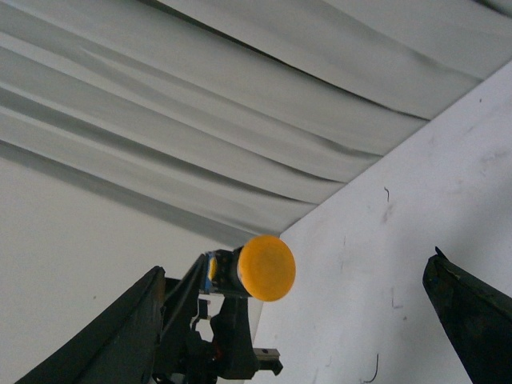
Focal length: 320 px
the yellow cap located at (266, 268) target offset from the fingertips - 0.003 metres left; 0.066 metres down; 0.070 metres forward.
